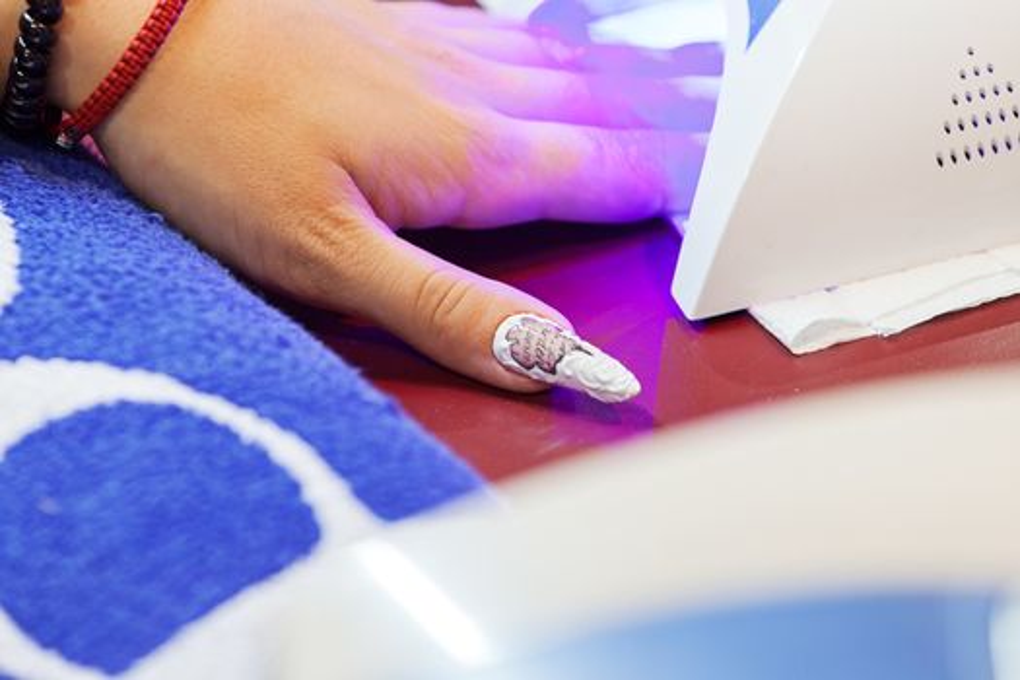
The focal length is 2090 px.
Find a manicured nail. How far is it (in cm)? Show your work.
Pixel: (562, 360)
Opposite edges: (496, 331), (640, 393)
Apparent span = √((640 - 496)² + (393 - 331)²) = 157 px
True span ≈ 2.8 cm
Distance from the camera = focal length · true span / apparent span = 2090 · 2.8 / 157 = 37.3 cm
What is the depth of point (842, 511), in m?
0.250
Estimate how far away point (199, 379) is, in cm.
34.3
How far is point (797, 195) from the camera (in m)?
0.397
